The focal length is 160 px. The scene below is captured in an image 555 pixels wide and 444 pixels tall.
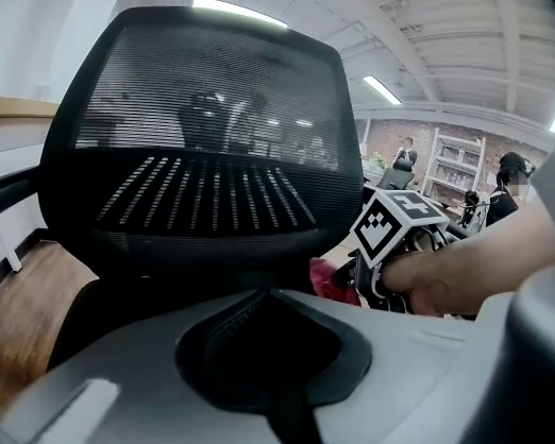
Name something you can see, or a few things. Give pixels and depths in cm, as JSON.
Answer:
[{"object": "cloth", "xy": [328, 277], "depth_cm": 29.4}]

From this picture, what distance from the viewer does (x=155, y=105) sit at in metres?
0.143

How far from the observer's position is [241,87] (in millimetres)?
187

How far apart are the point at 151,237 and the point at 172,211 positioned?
0.167 ft

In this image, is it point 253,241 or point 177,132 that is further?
point 253,241

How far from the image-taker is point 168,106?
0.152 metres

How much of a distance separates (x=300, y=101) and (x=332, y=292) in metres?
0.327

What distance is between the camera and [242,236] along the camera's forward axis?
247 mm

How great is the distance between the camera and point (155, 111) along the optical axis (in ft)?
0.473

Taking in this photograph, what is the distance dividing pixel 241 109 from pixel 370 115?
5.685 metres

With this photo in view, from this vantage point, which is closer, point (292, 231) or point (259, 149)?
point (259, 149)

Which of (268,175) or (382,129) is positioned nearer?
(268,175)

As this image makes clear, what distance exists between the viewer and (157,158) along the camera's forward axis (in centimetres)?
15.9

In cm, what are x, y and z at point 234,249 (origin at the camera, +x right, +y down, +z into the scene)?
(-7.1, 4.5, 25.8)

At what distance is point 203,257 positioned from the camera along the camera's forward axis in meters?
0.246

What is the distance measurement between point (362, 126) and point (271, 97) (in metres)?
5.575

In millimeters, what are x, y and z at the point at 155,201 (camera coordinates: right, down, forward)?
(-153, -25, 169)

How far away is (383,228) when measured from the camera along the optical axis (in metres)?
0.154
